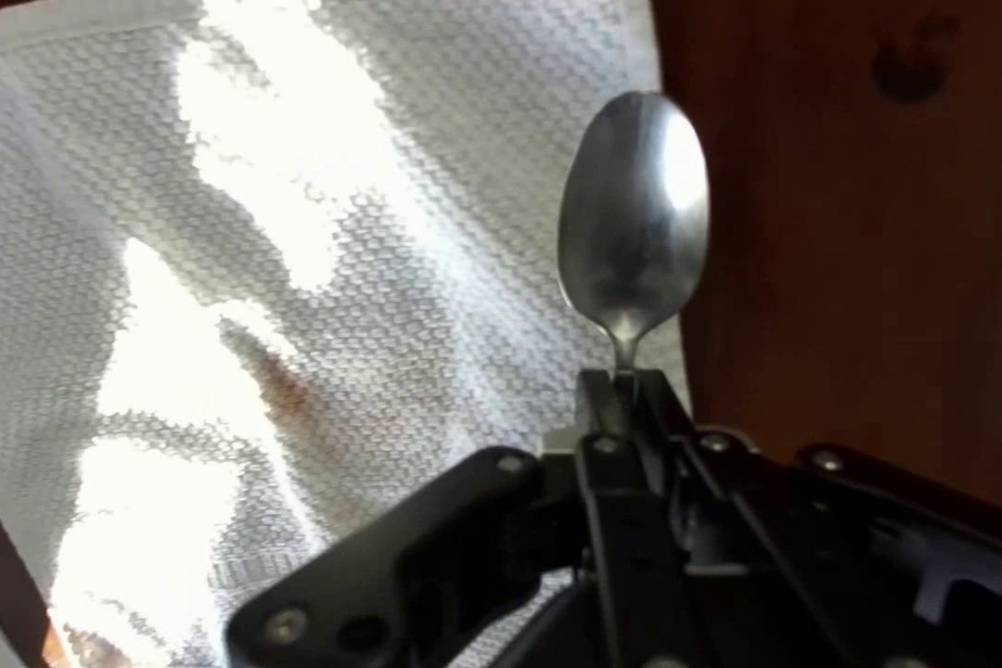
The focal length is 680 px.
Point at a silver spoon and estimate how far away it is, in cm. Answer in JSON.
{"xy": [634, 216], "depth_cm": 14.6}
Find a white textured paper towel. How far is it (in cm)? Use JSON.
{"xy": [238, 318], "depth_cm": 23.8}
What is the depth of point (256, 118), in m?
0.206
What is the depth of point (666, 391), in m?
0.153
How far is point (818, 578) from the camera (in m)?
0.085
